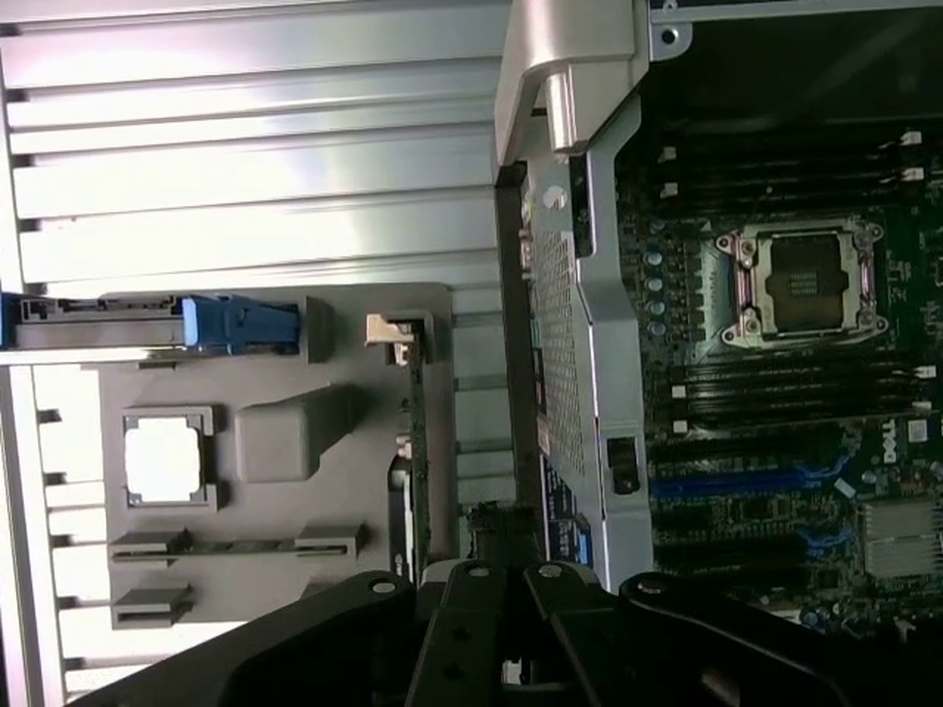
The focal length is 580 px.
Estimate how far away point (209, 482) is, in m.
0.354
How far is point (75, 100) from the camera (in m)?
0.358
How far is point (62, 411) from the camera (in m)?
0.362
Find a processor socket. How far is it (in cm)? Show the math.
Location: (803, 273)
Endpoints: (735, 288), (874, 279)
Apparent size = √((874 - 735)² + (288 - 279)²) = 139 px
Actual size ≈ 8.4 cm
Distance = focal length × actual size / apparent size = 580 × 8.4 / 139 = 35.1 cm
